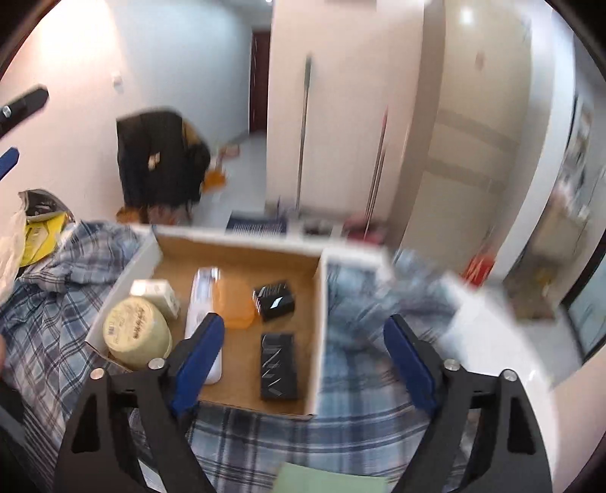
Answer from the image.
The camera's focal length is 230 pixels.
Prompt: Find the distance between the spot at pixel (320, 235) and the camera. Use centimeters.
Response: ~160.7 centimeters.

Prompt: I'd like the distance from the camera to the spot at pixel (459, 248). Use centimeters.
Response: ~116.5 centimeters.

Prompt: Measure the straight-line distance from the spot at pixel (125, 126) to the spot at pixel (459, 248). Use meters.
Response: ~2.157 meters.

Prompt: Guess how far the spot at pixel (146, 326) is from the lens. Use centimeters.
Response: ~17.2 centimeters.

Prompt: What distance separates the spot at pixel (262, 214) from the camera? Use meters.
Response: ~1.803 meters.

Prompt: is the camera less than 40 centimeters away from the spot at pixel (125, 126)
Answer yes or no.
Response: No.

